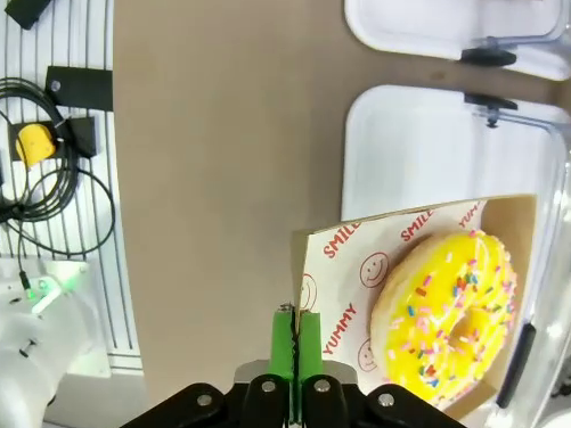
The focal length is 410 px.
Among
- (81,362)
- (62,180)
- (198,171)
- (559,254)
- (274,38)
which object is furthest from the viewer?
(81,362)

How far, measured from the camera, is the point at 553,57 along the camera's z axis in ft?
1.30

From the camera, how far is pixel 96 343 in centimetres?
66.1

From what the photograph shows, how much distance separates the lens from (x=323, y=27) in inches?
15.88

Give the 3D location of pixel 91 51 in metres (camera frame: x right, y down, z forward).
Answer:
(-0.279, -0.238, 0.523)

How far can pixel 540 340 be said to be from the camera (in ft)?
1.05

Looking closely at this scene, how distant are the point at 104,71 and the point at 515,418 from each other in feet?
2.22

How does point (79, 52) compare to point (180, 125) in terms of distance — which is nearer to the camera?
point (180, 125)

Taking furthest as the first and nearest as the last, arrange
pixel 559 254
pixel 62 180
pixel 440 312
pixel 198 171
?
pixel 62 180
pixel 198 171
pixel 559 254
pixel 440 312

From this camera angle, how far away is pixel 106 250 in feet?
2.03

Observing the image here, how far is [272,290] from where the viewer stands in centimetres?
49.2

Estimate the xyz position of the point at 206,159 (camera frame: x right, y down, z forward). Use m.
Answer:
(-0.085, -0.059, 0.440)

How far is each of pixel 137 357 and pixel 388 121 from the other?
1.900ft

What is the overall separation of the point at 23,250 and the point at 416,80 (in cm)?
65.0

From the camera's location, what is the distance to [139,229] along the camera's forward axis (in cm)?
46.0

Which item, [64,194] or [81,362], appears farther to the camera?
[81,362]

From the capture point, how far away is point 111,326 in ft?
2.17

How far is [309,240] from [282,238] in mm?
320

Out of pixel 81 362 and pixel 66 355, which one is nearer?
pixel 66 355

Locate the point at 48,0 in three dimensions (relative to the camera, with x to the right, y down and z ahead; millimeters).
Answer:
(-350, -322, 486)

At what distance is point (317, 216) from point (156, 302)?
224 millimetres

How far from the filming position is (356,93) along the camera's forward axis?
426 millimetres

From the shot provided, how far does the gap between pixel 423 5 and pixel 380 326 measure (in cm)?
36.7
